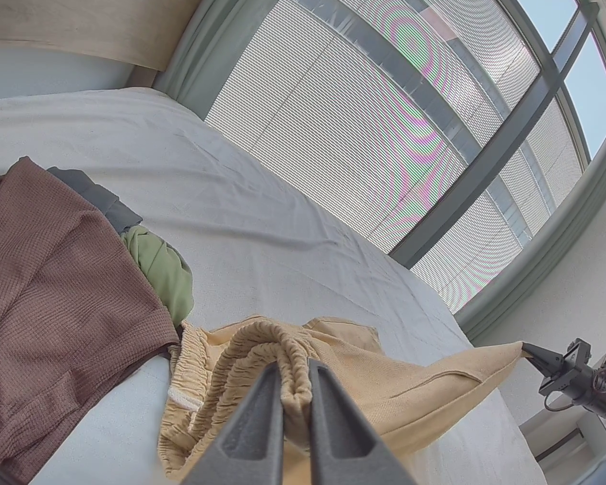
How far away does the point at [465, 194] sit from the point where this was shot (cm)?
around 127.7 centimetres

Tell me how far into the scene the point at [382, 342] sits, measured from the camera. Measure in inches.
around 21.1 inches

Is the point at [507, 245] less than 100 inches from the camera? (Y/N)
Y

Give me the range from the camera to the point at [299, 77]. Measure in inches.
around 39.2 inches

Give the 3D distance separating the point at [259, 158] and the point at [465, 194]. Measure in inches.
around 45.9 inches

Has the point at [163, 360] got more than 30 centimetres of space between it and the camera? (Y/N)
N

